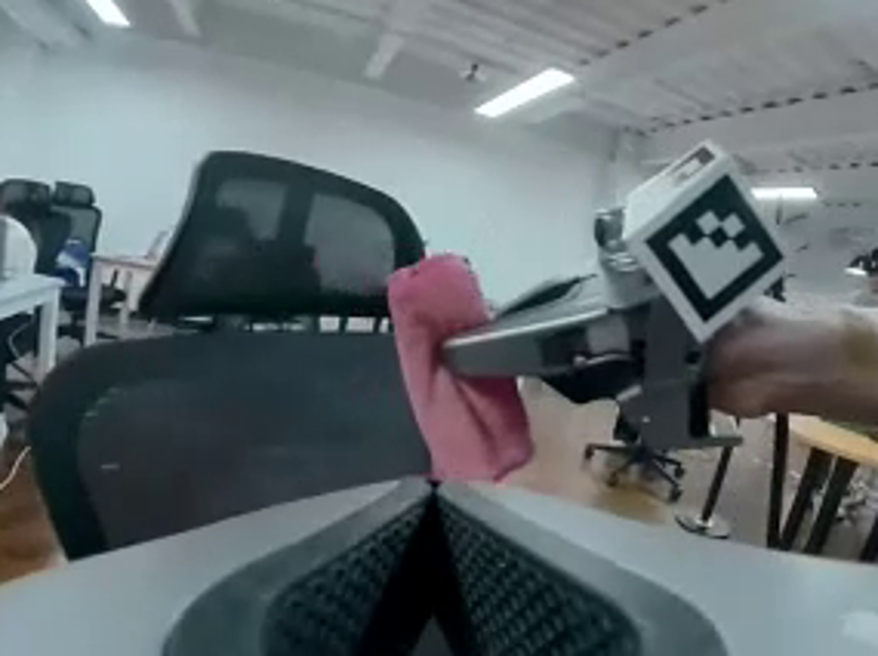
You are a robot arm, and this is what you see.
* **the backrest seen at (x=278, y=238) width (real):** 14.5 cm
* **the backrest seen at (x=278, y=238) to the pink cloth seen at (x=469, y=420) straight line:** 23.9 cm
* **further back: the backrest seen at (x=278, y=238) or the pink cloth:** The backrest
